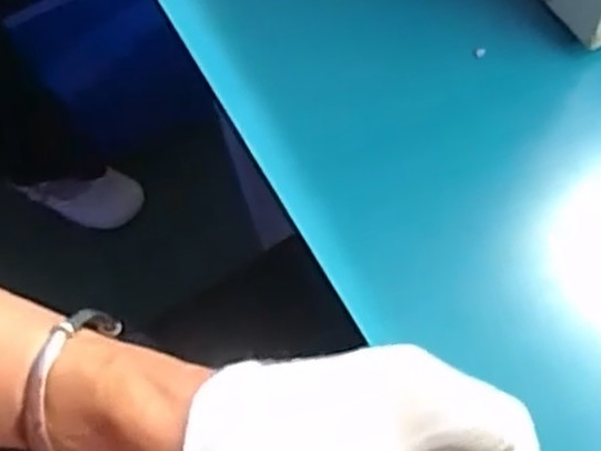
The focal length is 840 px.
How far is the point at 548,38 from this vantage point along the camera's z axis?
45.8cm

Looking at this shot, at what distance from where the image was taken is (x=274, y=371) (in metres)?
0.322

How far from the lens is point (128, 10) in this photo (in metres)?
0.936

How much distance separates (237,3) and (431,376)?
10.82 inches

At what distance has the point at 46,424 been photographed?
35.3cm

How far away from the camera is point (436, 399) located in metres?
0.311

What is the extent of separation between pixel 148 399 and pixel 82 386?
0.031m

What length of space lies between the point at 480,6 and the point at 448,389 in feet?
0.820

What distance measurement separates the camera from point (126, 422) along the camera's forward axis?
32.4cm

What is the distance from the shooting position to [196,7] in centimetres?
49.5

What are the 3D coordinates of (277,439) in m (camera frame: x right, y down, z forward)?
(-0.008, 0.076, 0.305)

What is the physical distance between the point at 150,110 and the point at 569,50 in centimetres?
60.7

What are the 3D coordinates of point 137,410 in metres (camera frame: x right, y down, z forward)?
(-0.060, 0.068, 0.323)

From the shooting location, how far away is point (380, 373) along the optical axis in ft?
1.034

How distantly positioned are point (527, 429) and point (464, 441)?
24mm

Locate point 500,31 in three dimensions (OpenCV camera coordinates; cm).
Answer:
(11.3, -10.9, 46.6)

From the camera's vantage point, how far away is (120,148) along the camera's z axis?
1.030 meters
